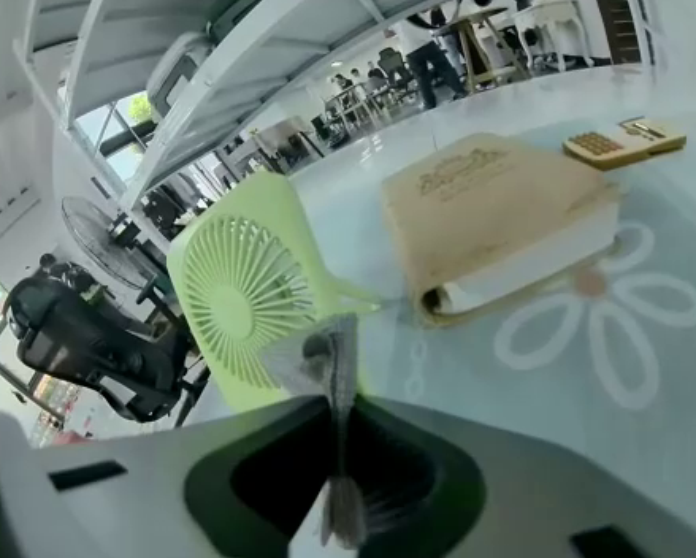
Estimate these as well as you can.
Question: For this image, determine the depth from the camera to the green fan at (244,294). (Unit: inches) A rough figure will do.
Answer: It's about 5 inches away.

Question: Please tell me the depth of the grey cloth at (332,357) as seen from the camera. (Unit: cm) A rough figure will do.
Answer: That's 10 centimetres.

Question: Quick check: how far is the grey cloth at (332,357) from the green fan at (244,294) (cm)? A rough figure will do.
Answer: approx 7 centimetres

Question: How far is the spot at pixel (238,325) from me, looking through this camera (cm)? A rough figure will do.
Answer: 14 centimetres, roughly.

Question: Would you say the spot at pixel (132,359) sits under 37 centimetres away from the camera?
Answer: Nope.

